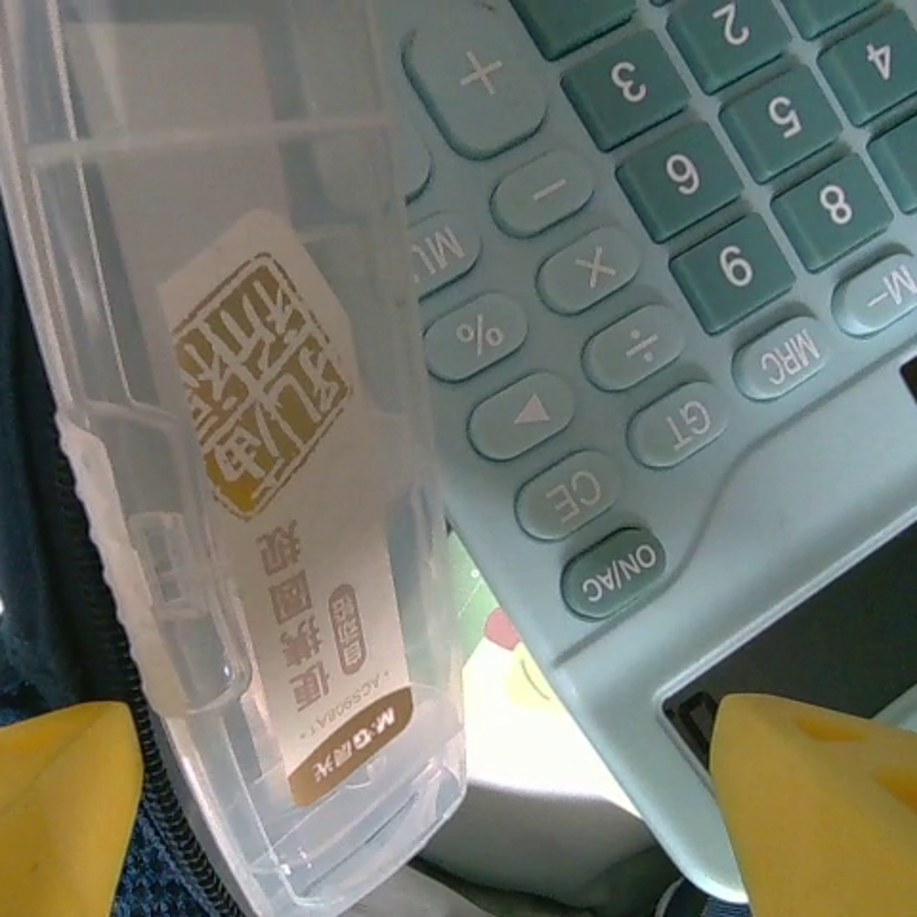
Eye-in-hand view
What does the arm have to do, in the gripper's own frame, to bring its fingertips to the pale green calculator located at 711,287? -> 4.6 centimeters to the right, then 4.5 centimeters up, then 5.0 centimeters forward
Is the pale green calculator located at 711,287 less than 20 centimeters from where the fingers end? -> yes
